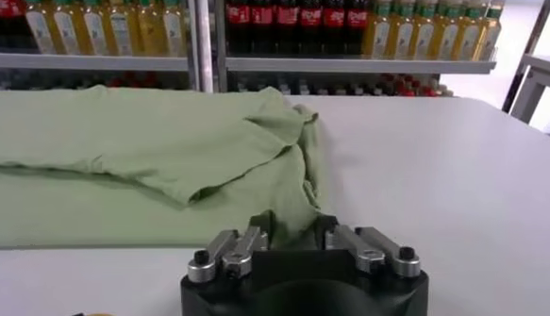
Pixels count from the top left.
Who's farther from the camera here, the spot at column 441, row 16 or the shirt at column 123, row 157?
spot at column 441, row 16
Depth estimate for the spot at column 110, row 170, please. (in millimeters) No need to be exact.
271
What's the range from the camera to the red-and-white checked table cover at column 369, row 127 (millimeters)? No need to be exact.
Red-and-white checked table cover not visible.
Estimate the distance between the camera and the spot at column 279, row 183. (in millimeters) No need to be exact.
262
